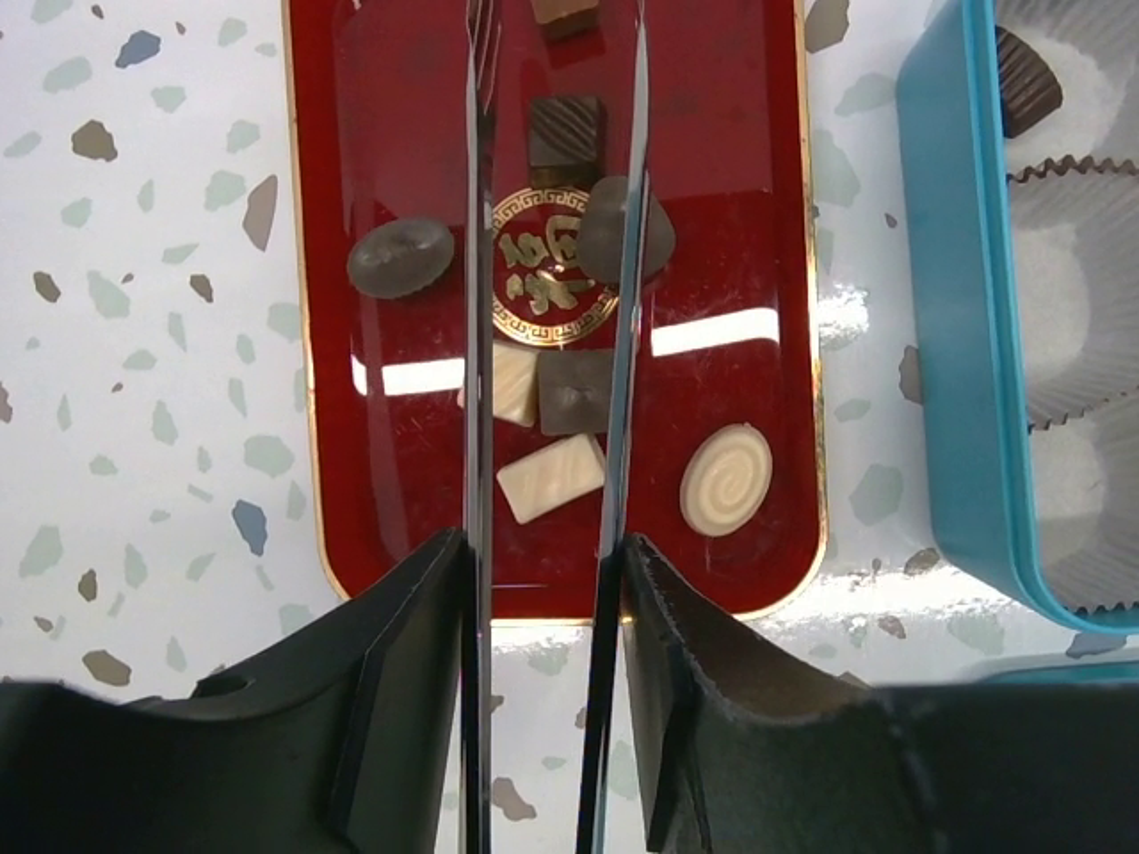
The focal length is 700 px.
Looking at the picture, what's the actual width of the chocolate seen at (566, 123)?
2.4 cm.

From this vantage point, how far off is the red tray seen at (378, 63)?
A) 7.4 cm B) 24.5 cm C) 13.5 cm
B

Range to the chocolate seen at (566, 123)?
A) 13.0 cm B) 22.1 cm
B

